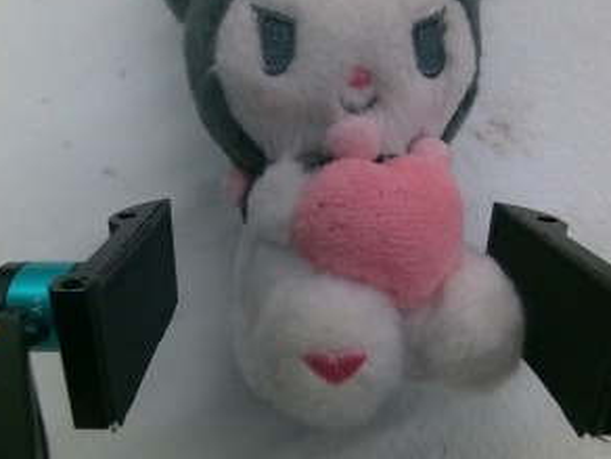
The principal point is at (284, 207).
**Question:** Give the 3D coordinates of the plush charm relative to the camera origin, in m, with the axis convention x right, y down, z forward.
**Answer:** [0.008, -0.029, 0.079]

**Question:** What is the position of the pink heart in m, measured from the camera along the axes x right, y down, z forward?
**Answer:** [0.014, 0.002, 0.069]

